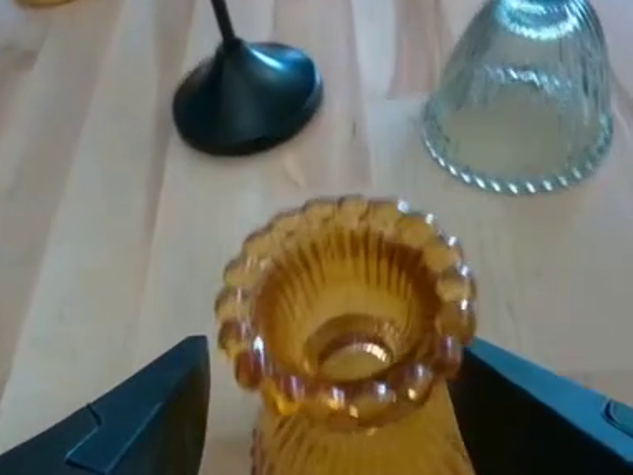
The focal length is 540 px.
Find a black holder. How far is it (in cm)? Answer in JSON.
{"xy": [249, 96], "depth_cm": 22.8}
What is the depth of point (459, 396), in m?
0.100
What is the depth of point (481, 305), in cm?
17.2
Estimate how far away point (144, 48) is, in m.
0.287
